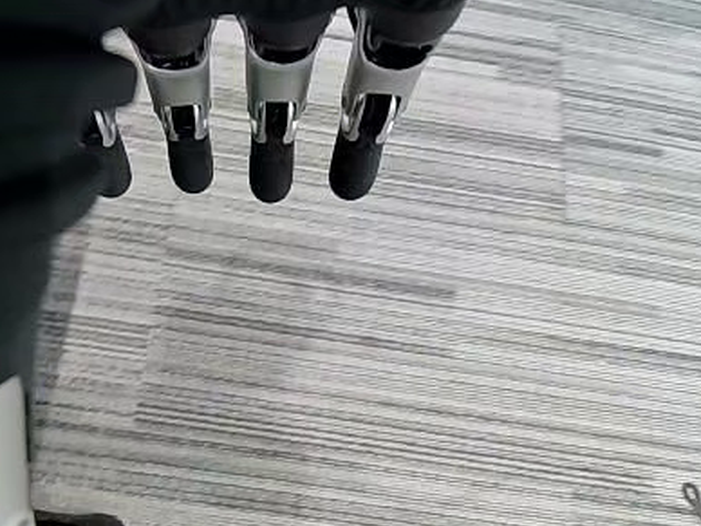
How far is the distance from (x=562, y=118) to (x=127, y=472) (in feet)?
2.17

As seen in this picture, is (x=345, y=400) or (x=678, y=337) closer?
(x=345, y=400)

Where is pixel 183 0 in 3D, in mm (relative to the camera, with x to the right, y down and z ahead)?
(-23, -35, 79)

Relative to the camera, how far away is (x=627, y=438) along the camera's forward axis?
2.128 ft

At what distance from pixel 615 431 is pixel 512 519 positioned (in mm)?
152

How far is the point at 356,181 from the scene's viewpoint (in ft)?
0.63

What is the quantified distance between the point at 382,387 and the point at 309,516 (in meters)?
0.15

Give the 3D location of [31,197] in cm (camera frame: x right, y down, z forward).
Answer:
(-3.5, -0.7, 5.9)

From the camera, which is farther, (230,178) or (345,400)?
(230,178)

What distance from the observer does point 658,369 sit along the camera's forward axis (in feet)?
2.27

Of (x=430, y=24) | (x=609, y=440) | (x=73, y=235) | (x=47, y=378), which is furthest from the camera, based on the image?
(x=609, y=440)

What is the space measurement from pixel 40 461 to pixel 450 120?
1.992 ft

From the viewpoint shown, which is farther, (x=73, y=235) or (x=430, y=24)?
(x=73, y=235)

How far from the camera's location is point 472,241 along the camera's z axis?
0.70 meters

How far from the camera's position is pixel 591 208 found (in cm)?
75.6

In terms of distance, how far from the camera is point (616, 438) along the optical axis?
2.119 ft

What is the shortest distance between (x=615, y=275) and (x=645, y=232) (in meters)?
0.07

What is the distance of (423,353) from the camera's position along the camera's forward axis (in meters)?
0.63

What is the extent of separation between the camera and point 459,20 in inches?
32.58

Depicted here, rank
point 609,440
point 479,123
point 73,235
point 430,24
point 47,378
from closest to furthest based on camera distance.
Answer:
point 430,24 → point 47,378 → point 73,235 → point 609,440 → point 479,123

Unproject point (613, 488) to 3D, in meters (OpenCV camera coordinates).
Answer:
(0.263, 0.232, 0.622)

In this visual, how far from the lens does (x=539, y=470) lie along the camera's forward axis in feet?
2.00

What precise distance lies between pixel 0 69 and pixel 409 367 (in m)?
0.59
